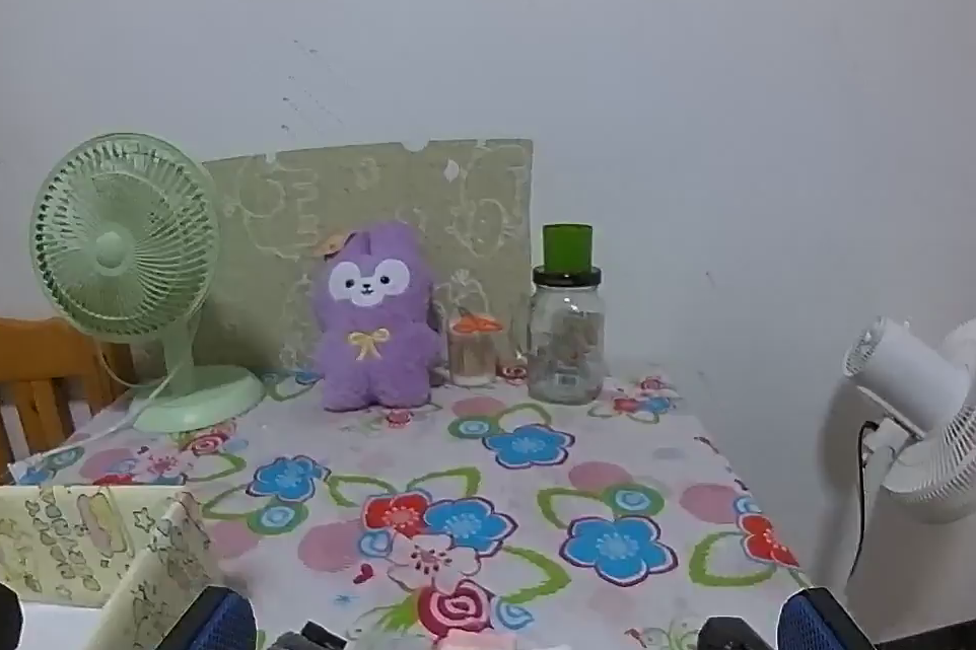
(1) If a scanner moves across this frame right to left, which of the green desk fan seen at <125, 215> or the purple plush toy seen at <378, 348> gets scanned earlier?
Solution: the purple plush toy
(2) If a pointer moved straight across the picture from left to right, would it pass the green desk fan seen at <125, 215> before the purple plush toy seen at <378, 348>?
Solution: yes
